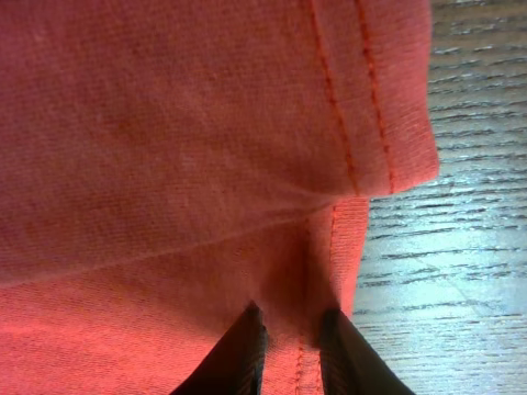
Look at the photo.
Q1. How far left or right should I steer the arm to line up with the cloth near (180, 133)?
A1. Centering the tool tip on the cloth near (180, 133) calls for a sideways translation of 2.1 centimeters left.

